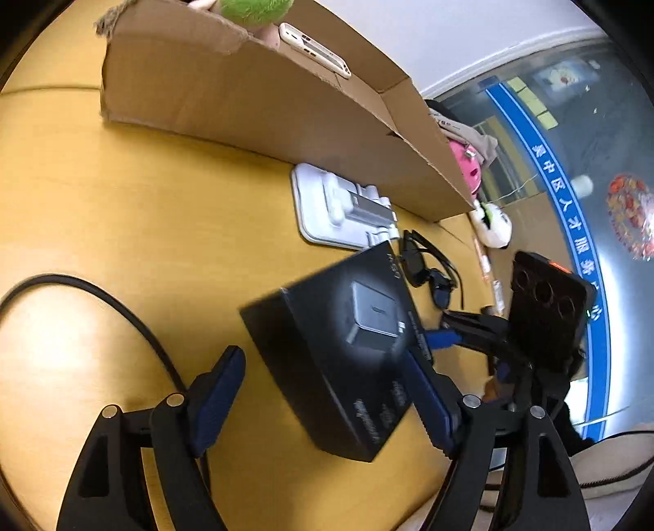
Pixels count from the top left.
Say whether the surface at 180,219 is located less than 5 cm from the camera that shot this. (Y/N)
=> N.
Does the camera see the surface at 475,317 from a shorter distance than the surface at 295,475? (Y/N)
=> N.
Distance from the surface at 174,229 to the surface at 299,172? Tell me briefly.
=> The distance is about 10.4 cm.
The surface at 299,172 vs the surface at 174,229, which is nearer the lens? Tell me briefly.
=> The surface at 174,229 is the nearer one.
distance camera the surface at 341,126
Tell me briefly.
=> About 13.9 cm from the camera.
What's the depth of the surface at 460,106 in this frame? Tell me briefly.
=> Around 84.7 cm.
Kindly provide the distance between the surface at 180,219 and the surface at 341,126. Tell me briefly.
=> 11.2 cm or so.
